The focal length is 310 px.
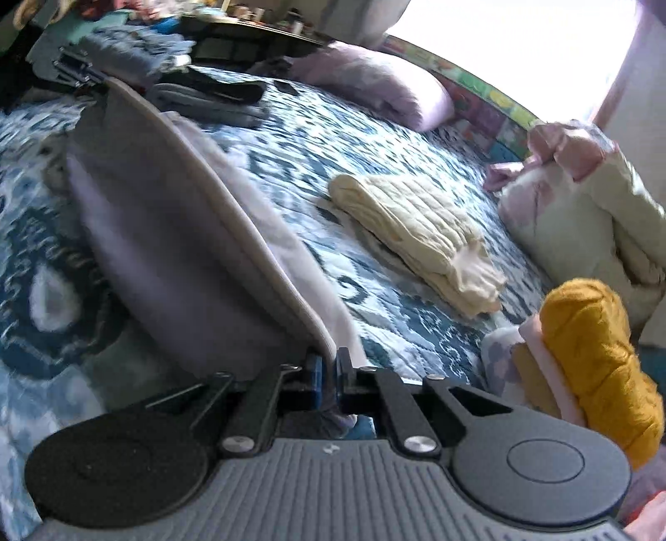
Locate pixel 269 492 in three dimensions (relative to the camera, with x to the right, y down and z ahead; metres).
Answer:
(-0.011, 0.037, 0.044)

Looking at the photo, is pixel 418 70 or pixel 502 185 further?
pixel 418 70

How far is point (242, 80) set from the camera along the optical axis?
0.854 metres

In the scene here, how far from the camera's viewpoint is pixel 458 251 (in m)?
0.396

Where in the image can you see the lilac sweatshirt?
[175, 250]

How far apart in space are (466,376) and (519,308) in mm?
245

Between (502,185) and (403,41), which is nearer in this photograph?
(502,185)

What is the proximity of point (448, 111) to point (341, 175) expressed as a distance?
1.345m

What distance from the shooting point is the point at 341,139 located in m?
0.699

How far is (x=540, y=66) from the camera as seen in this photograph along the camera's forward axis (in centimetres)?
107.5

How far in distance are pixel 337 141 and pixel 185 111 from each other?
0.349 m

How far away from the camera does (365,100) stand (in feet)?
3.697

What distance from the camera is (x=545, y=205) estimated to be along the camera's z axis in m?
0.616

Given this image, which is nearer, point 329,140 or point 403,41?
point 329,140

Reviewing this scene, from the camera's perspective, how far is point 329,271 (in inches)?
13.00

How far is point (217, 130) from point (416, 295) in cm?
42.7

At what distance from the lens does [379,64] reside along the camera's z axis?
3.509ft

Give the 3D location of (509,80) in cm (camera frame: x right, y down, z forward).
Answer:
(98.0, -109.8, 120.9)
